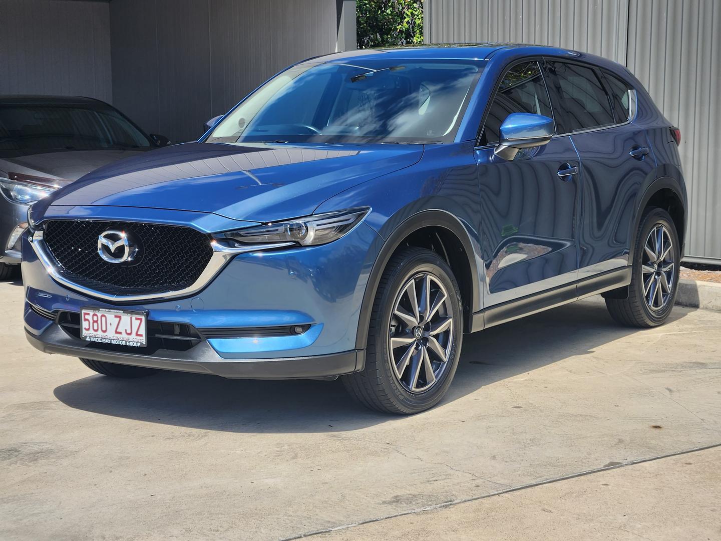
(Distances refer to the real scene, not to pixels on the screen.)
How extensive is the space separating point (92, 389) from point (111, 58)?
46.8 ft

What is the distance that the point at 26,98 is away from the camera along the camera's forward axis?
31.8ft

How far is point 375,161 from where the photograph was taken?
4.54 metres

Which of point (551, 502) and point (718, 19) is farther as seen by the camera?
point (718, 19)

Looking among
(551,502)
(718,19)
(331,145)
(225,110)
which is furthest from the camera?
(225,110)

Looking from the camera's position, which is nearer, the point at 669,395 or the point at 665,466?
the point at 665,466

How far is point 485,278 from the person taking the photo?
4.98 meters

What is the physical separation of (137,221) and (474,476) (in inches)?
68.5

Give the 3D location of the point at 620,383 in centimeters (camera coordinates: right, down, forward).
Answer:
(139, 60, 535)

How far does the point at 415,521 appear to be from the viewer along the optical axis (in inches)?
137

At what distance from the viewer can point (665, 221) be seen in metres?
6.61

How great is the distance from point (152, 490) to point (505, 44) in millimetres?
3322

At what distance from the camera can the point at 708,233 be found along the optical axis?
8305 mm

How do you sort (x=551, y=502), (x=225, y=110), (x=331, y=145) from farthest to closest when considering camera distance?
(x=225, y=110), (x=331, y=145), (x=551, y=502)

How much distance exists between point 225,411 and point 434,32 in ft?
21.3

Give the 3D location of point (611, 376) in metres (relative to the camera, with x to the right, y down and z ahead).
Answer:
(1.37, 0.58, 5.49)

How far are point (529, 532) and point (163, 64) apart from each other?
13.5m

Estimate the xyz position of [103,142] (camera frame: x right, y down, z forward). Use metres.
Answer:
(-2.45, -1.22, 9.56)

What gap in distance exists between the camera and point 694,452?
4227mm

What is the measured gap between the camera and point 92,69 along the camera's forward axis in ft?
60.7

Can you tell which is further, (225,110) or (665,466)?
(225,110)

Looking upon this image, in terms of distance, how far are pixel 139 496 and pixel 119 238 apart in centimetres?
115

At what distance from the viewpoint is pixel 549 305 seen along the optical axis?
5.56 metres
